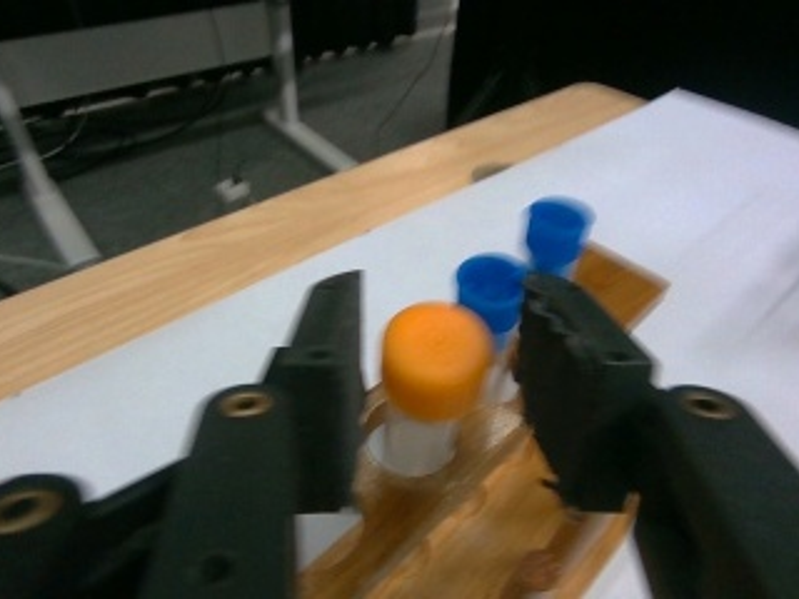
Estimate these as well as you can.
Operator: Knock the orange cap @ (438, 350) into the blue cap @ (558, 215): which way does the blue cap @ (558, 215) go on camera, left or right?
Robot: right
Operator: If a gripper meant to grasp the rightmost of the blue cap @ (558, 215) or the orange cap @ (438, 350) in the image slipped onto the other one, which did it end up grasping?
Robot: the orange cap
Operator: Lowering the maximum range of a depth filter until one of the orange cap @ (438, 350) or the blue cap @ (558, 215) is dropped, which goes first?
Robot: the blue cap
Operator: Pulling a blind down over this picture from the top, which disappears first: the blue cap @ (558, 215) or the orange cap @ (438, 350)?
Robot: the blue cap
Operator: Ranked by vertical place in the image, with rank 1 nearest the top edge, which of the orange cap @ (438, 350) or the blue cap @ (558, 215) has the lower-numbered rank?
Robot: the blue cap
